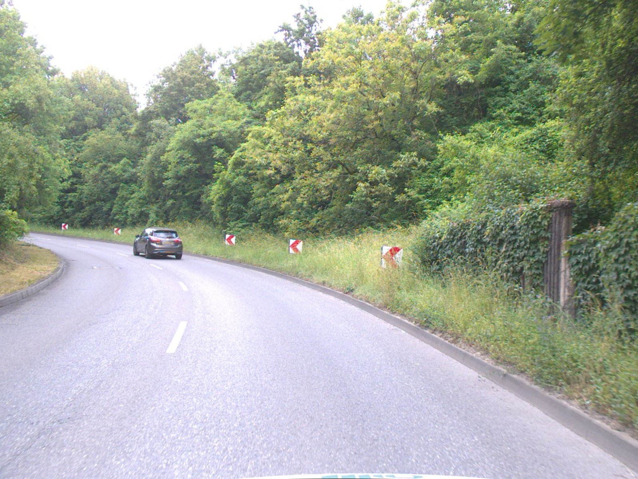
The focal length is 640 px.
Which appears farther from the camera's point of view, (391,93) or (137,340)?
(391,93)

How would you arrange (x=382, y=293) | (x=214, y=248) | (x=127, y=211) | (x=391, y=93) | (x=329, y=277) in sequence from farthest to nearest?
(x=127, y=211), (x=214, y=248), (x=391, y=93), (x=329, y=277), (x=382, y=293)

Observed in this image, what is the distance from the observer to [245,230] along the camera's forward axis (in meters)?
36.9

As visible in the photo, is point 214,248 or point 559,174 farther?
point 214,248

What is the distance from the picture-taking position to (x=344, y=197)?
2966cm

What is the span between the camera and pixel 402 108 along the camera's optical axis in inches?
994

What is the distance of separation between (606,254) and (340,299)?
8931mm

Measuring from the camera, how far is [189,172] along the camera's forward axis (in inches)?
1883

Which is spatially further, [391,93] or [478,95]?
[391,93]

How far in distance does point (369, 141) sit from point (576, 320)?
19.9 meters

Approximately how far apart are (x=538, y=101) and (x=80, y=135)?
5627 centimetres

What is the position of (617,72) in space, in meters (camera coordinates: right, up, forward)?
(3.83, 2.04, 8.15)

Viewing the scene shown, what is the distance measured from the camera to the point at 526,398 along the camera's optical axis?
6.28m

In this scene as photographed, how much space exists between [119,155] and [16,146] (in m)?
45.7

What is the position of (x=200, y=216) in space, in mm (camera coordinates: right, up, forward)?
(-8758, 1644, 47889)

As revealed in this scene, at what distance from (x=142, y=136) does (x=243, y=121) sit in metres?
16.8

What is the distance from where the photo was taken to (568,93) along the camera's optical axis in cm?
930

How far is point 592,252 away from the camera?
809 cm

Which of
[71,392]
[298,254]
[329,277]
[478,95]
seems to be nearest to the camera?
[71,392]

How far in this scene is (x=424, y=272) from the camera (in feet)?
44.7

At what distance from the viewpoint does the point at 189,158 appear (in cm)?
4519

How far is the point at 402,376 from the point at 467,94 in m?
22.1

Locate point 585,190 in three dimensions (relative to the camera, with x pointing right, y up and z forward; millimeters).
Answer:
(4212, 733, 10031)
